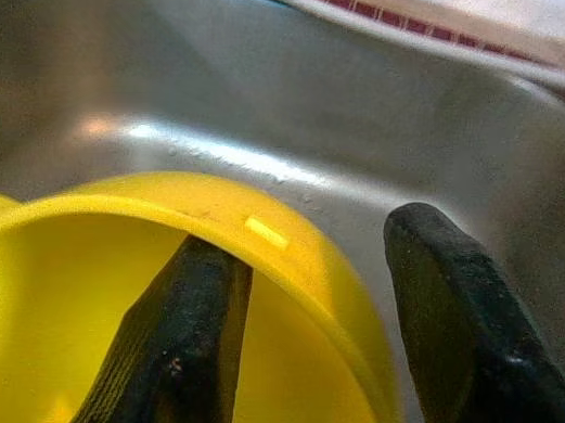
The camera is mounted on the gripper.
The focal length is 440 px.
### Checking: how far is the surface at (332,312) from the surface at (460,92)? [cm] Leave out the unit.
28.7

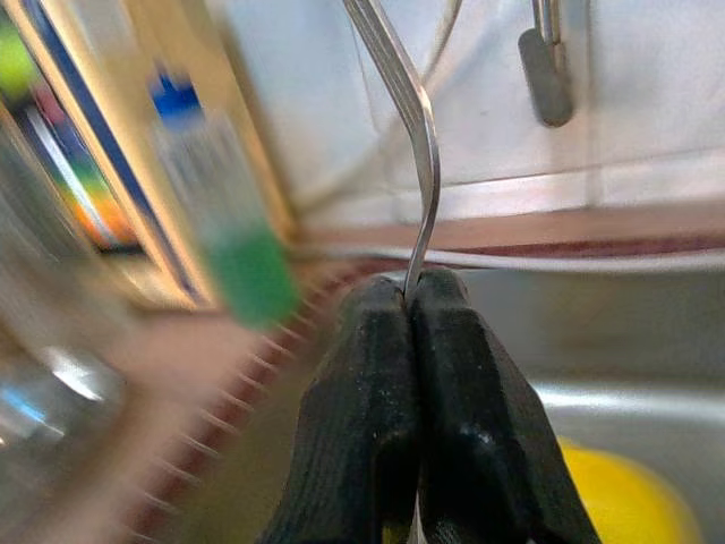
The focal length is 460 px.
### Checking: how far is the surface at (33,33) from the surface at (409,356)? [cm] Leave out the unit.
38.2

